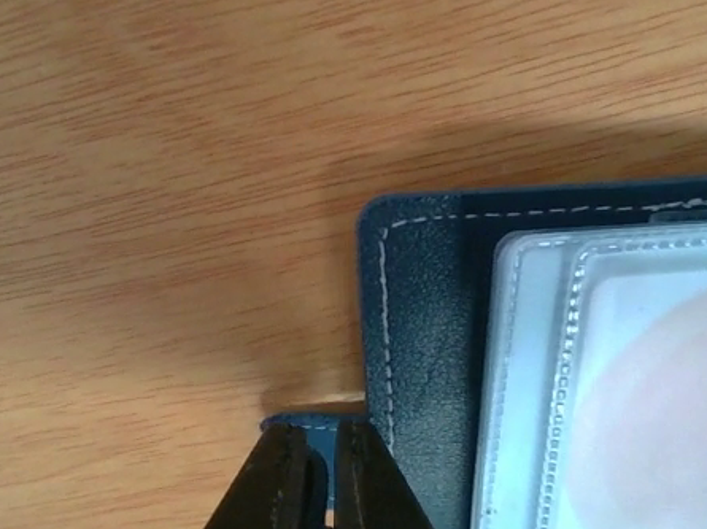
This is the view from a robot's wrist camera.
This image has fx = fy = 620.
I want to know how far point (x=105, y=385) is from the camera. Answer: 4.2 inches
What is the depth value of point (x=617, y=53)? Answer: 3.3 inches
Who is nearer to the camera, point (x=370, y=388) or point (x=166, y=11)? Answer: point (x=166, y=11)
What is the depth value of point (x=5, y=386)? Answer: 4.3 inches
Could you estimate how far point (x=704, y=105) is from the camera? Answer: 3.5 inches
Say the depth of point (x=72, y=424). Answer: 4.4 inches
